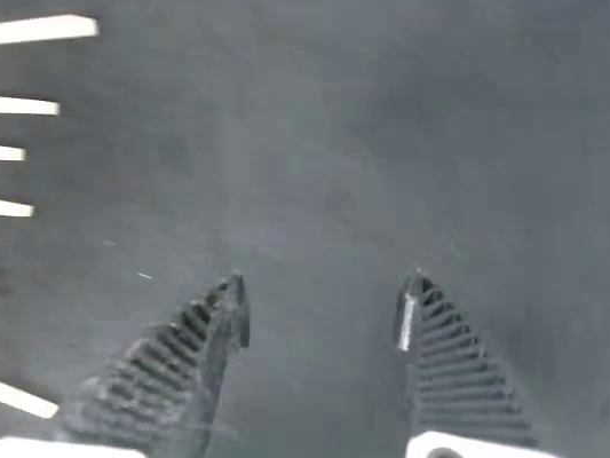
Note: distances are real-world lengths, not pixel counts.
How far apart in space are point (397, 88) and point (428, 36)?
0.070ft

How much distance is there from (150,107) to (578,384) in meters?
0.213

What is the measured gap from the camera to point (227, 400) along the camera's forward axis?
218 mm

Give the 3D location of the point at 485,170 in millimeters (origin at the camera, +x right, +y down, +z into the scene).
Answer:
(70, -23, 206)

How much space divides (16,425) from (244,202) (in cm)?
13.4

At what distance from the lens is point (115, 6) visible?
0.585 ft

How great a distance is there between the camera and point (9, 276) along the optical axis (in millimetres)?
196

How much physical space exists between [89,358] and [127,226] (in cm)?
5.8

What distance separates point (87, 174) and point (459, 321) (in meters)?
0.145

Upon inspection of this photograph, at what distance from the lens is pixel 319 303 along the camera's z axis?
0.213 meters

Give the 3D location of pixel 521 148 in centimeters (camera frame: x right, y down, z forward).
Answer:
(8.3, -3.1, 20.5)

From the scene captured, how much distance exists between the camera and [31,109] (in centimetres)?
18.3

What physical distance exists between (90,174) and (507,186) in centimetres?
16.0

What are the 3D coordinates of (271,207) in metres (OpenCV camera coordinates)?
(-0.013, -0.008, 0.202)

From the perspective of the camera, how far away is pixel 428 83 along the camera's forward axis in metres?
0.196

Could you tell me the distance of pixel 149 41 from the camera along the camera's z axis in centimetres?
18.2

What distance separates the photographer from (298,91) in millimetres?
192

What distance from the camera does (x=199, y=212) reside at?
199 millimetres
